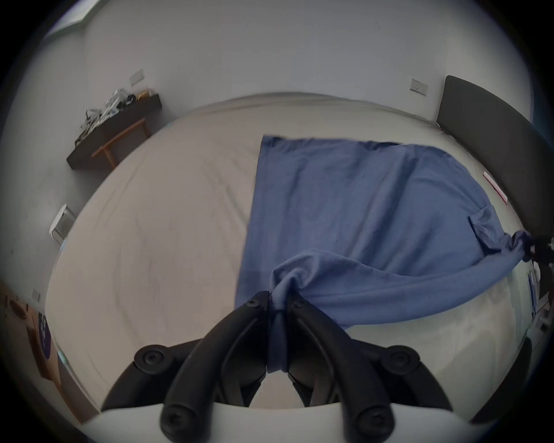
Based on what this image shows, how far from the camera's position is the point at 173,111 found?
3.143 ft

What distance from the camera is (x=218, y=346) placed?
0.168 feet

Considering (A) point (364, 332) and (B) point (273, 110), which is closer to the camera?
(A) point (364, 332)

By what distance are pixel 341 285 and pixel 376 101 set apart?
1.33 meters

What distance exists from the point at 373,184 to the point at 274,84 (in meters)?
1.07

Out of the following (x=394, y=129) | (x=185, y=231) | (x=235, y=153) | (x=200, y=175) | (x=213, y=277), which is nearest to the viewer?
(x=213, y=277)

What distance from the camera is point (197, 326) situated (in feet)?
0.46

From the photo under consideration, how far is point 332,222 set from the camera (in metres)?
0.20

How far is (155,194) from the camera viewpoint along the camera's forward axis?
288mm

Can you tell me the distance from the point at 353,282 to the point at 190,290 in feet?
0.57

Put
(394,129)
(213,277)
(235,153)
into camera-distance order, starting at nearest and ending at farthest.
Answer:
(213,277), (235,153), (394,129)

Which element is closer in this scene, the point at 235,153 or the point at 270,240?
the point at 270,240

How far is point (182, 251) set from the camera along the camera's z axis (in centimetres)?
19.9

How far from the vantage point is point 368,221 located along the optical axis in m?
0.18

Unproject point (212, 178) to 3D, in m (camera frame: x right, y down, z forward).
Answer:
(-0.127, -0.086, 0.299)

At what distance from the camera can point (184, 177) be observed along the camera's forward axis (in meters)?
0.32

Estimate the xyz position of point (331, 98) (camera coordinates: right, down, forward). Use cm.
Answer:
(33.6, -76.1, 78.7)

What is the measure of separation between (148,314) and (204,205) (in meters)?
0.18

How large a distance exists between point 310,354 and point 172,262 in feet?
0.67

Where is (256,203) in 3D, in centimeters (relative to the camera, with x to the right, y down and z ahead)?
(-3.1, -2.8, 24.4)

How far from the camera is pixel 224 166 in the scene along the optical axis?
1.059 feet

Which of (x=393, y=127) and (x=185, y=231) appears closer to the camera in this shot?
(x=185, y=231)

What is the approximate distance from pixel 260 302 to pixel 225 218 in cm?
16.3
